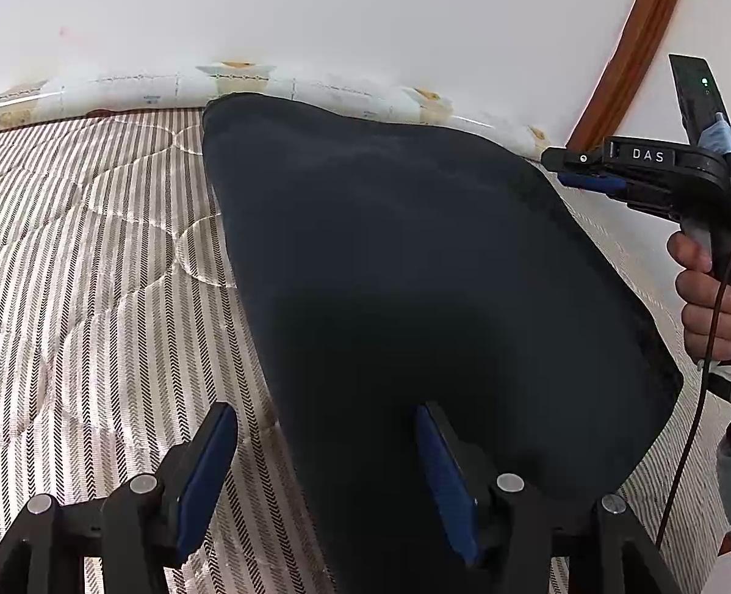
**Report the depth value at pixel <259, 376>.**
17.9 centimetres

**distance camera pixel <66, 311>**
15.9 centimetres

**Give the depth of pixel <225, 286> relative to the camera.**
20.9 centimetres

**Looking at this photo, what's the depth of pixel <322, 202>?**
18.7 centimetres

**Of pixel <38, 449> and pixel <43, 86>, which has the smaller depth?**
Pixel <38, 449>

